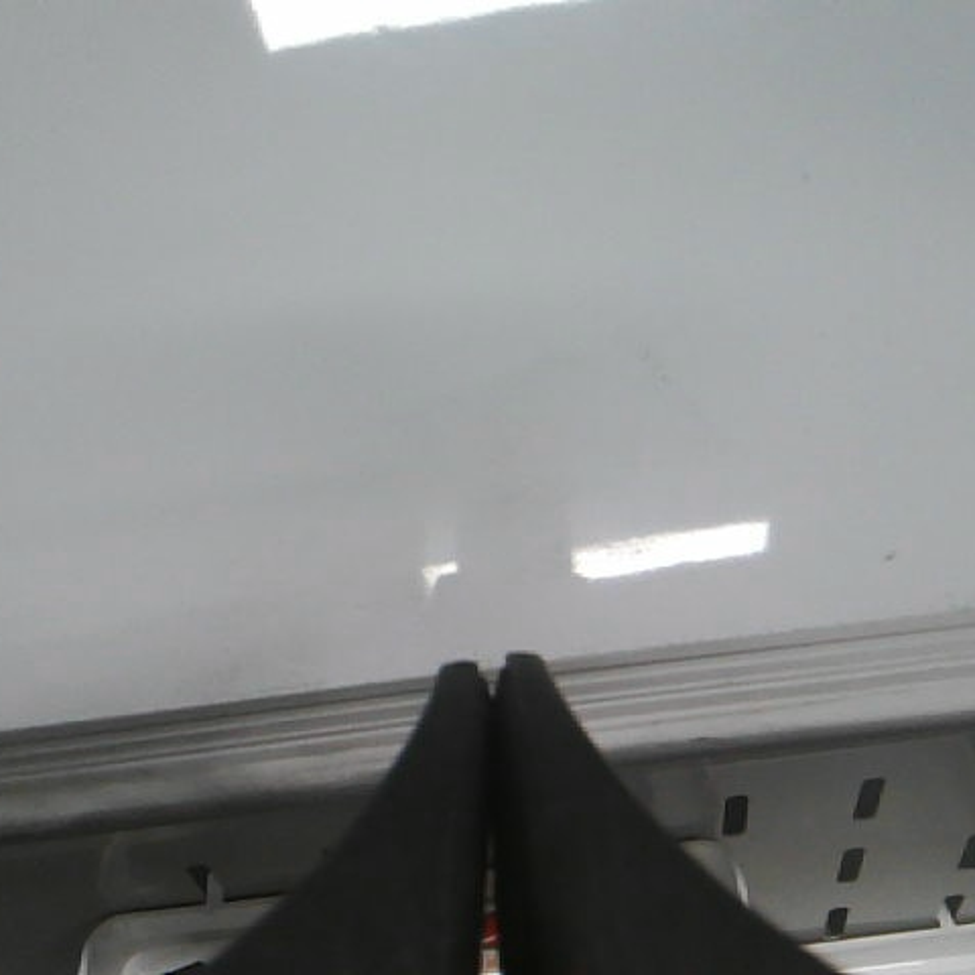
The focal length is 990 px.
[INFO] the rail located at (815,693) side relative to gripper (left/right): right
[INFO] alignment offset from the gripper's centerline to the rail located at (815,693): 0.06 m to the right; 0.03 m down
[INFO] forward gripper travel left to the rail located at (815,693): 0.06 m
